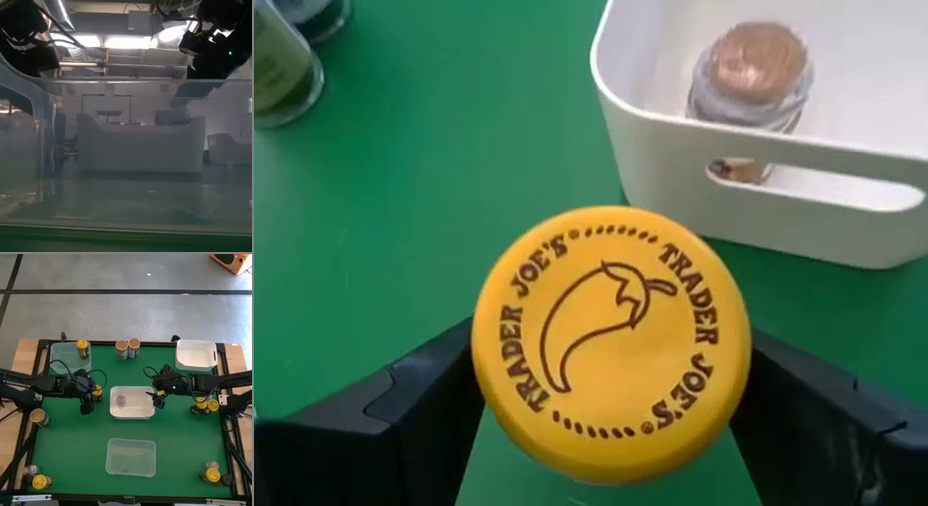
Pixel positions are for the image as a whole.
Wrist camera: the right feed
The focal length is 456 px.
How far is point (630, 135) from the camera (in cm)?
13.7
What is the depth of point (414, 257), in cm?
21.2
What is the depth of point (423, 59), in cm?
25.9
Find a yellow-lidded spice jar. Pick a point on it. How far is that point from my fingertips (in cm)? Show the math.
Where the fingertips would meet: at (597, 337), depth ≈ 11.0 cm
Yellow-lidded spice jar: at (611, 342), depth ≈ 7.4 cm
Forward = object depth - fingertip depth = 7.4 - 11.0 = -3.6 cm
Right of the fingertips ≈ -0.1 cm
Down from the fingertips ≈ -0.5 cm
Straight-line distance = √(forward² + right² + down²) = √((-3.6)² + (-0.1)² + (-0.5)²) = 3.6 cm
